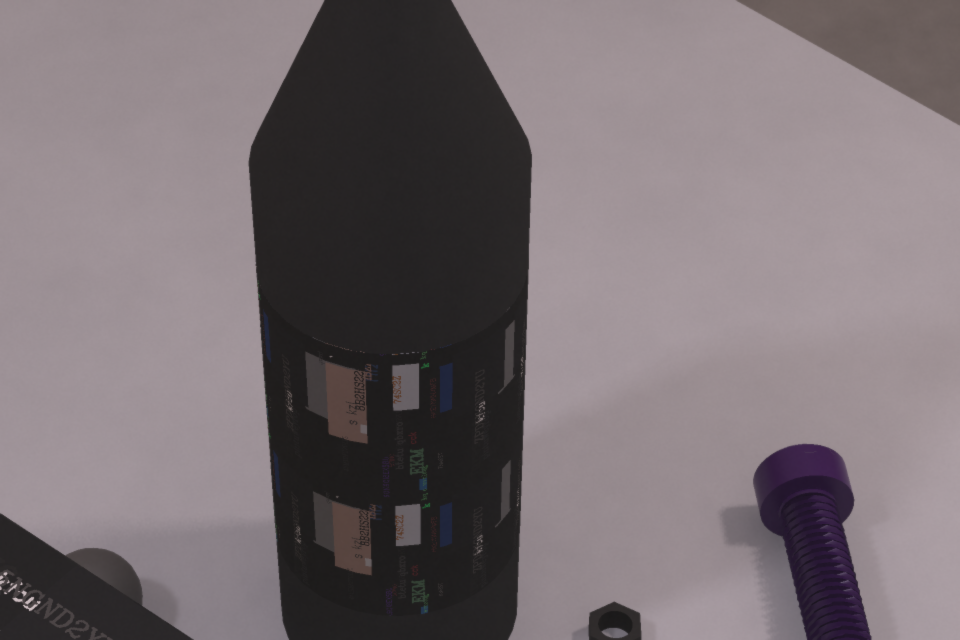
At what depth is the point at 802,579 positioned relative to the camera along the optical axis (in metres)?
0.76

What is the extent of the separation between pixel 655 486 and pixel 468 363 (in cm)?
17.5

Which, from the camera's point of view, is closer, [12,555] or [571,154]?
[12,555]

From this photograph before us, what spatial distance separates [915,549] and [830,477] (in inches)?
1.69

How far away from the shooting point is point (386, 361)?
2.114 ft

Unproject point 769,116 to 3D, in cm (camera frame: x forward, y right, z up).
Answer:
(95.4, 11.5, 8.1)

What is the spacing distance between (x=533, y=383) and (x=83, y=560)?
18.2 cm

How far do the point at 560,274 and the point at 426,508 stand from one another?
0.22 meters

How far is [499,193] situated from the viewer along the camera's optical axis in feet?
2.06

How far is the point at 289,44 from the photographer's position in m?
0.98

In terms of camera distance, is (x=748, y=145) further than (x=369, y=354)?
Yes

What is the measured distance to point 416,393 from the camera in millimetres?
654

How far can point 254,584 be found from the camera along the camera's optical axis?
2.554ft

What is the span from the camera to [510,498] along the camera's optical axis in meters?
0.71

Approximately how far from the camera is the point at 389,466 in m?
0.67

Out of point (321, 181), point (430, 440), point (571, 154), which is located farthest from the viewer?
point (571, 154)

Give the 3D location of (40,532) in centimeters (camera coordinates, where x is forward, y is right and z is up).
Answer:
(79.4, -14.5, -7.0)
